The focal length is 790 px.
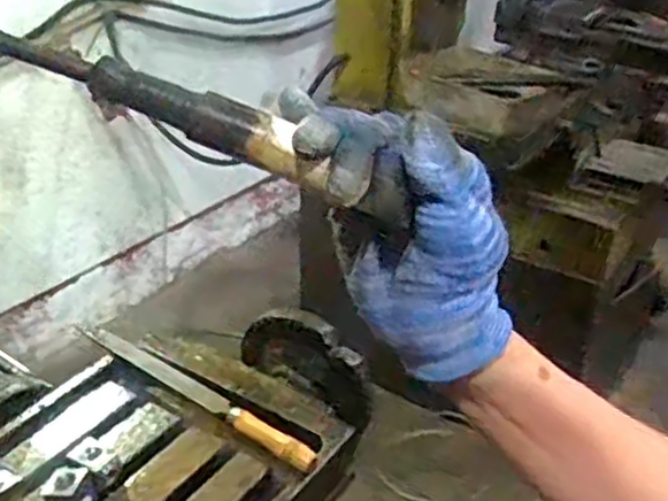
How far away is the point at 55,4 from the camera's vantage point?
1.913m

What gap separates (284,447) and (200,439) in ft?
0.252

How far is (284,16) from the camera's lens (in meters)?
2.429

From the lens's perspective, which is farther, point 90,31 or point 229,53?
point 229,53

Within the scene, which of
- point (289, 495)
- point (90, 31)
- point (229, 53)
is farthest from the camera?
point (229, 53)

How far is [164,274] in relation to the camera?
7.639 ft

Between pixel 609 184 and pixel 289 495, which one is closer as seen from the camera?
pixel 289 495

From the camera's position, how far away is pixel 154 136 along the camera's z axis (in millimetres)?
2060

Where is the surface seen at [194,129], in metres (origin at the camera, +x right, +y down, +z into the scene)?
(-0.064, -0.056, 0.362)

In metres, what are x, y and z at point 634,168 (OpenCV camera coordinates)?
(0.637, -0.175, 1.699)

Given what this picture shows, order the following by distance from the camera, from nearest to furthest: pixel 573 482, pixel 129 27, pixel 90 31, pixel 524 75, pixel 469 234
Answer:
pixel 469 234 < pixel 573 482 < pixel 524 75 < pixel 90 31 < pixel 129 27

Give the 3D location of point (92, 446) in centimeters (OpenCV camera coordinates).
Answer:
(-18.2, 14.8, 59.1)

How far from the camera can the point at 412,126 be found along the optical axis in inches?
12.10

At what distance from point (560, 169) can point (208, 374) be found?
964 mm

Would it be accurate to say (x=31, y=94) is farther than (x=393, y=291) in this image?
Yes

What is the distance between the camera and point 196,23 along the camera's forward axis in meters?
2.240

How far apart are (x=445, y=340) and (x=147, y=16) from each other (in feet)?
6.447

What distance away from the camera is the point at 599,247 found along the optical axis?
58.55 inches

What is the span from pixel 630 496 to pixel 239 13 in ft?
7.088

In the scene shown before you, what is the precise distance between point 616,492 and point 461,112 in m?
1.005

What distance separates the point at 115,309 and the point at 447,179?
205.7 centimetres

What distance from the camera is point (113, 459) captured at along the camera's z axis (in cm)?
58.1

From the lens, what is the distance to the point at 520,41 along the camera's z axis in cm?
153.9
